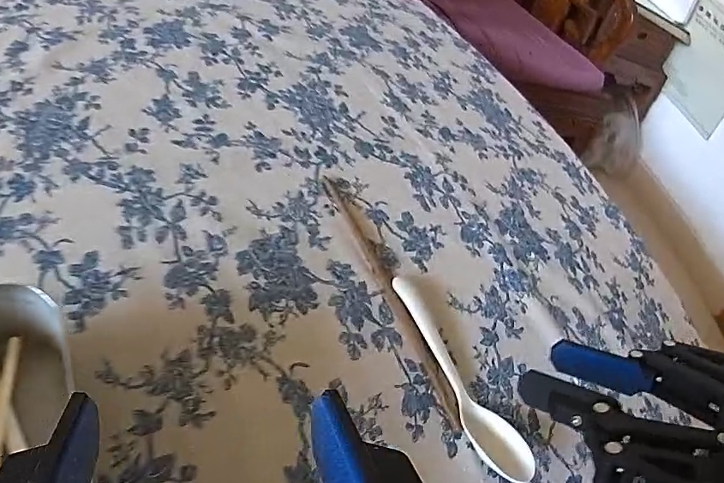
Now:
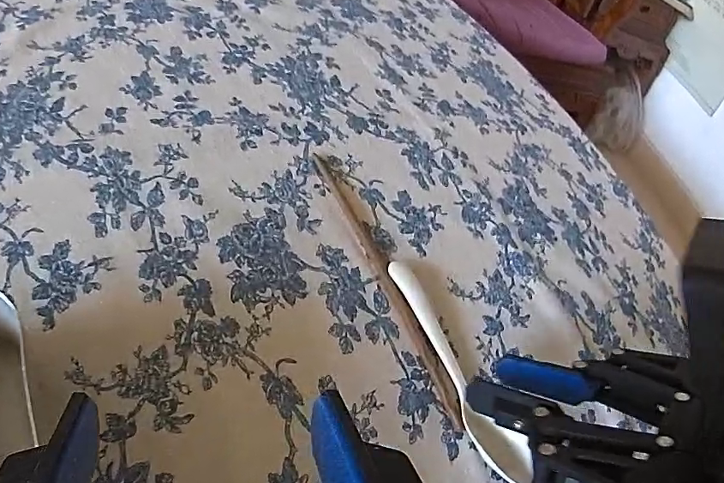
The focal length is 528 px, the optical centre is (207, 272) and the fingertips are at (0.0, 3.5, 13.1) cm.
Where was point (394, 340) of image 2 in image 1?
[397, 348]
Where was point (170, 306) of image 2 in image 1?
[193, 313]
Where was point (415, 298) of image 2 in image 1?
[418, 311]
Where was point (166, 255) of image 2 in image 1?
[189, 266]
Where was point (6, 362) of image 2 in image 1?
[42, 361]
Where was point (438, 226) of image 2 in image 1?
[438, 245]
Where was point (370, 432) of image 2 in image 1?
[376, 432]
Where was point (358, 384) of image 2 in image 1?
[365, 388]
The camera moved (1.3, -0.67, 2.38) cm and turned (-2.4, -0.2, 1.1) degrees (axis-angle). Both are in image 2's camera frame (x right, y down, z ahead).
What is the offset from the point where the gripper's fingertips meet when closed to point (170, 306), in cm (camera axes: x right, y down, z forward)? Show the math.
In image 1: (193, 313)
Lens distortion: small
Corrected for the turn = (193, 313) rotated by (2.4, 0.2, -1.1) degrees = (195, 291)
Parallax in x = 195 - 170 = 25 px
Pixels from centre = 195 - 207 = -12 px
Depth = (focal length · move right - pixels from centre · move ahead) / parallax = (528 · 1.3 - (-12) · 2.38) / 25 = (686.4 - (-28.56)) / 25 = 714.96 / 25 = 28.6 cm
Right of the camera = (x - centre x) · depth / focal length = (170 - 207) · 28.6 / 528 = -2.0 cm
Down from the camera = (y - centre y) · depth / focal length = (306 - 272) · 28.6 / 528 = 1.8 cm
Offset = (right, down, depth) - fingertips = (-2.0, 1.8, 28.6) - (0.0, 3.5, 13.1) = (-2.0, -1.7, 15.5) cm
Between the fingers? no
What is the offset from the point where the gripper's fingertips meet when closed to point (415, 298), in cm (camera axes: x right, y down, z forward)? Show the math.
In image 1: (418, 311)
Lens distortion: small
Corrected for the turn = (418, 311) rotated by (2.4, 0.2, -1.1) degrees = (420, 285)
Parallax in y = 285 - 298 = -13 px
Pixels from centre = 285 - 272 = 13 px
Depth = (focal length · move down - pixels from centre · move ahead) / parallax = (528 · (-0.67) - 13 · 2.38) / (-13) = (-353.76 - 30.94) / (-13) = -384.7 / (-13) = 29.6 cm
Right of the camera ≈ 12.4 cm
Down from the camera ≈ 1.6 cm
Offset = (right, down, depth) - fingertips = (12.4, 1.6, 29.6) - (0.0, 3.5, 13.1) = (12.4, -1.9, 16.5) cm
Between the fingers? no
